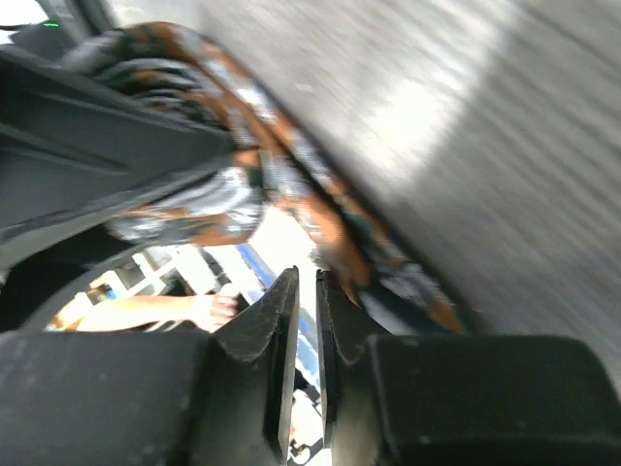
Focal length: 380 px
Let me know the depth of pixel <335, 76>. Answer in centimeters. About 8.4 centimeters
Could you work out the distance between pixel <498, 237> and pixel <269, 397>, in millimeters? About 54 millimeters
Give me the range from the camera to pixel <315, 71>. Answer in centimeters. About 8.9 centimeters
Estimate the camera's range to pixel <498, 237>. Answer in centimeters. About 7.3 centimeters
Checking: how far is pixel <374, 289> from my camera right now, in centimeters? About 11.8 centimeters
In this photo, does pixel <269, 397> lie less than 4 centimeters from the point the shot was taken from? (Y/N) N
